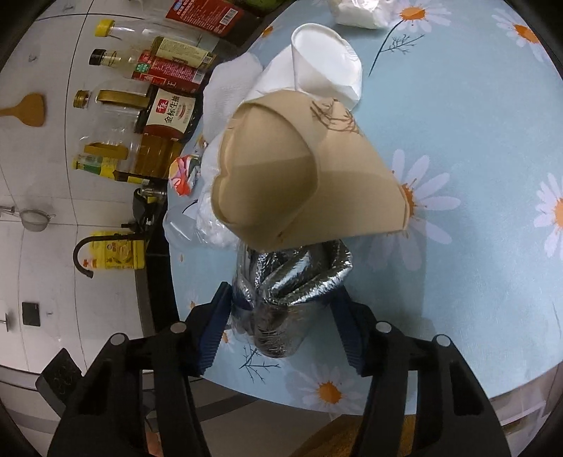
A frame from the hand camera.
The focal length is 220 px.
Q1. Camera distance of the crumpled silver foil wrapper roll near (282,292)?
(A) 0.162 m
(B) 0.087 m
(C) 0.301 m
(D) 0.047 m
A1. (B) 0.087 m

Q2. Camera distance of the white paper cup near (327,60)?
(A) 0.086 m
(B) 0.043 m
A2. (A) 0.086 m

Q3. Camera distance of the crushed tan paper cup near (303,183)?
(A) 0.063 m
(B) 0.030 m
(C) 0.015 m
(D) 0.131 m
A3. (A) 0.063 m

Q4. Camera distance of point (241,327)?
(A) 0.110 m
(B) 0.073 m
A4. (A) 0.110 m

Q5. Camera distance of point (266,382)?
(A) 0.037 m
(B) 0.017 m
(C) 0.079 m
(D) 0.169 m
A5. (D) 0.169 m

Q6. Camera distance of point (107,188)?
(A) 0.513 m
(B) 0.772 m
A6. (A) 0.513 m

